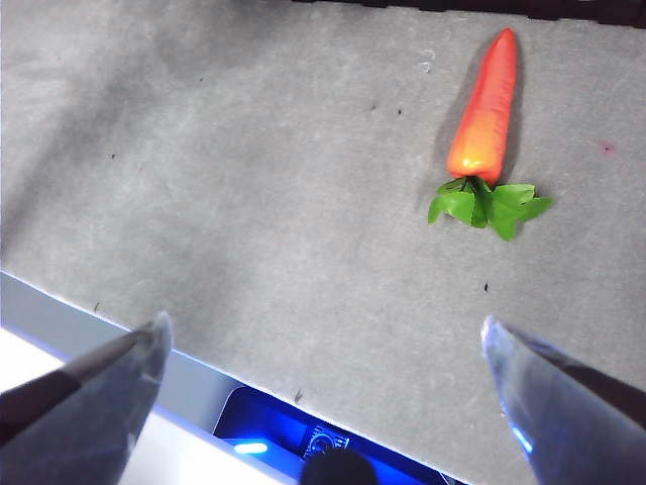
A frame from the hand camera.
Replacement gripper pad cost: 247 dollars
<question>Looking at the gripper, is the carrot seen at [487, 106] off to its left or its right?</question>
<answer>right</answer>
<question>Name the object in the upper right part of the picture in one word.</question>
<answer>Carrot</answer>
<question>How far does the hand need to go straight ahead to be even with the carrot seen at [487, 106] in metres? A rough figure will do.</question>
<answer>0.24</answer>
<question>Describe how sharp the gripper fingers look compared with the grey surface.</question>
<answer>The gripper fingers look blurrier than the grey surface, which is fairly sharp.</answer>
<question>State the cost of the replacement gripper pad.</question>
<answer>247 dollars</answer>
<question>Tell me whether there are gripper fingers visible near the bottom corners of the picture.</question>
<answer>Yes, there are.</answer>
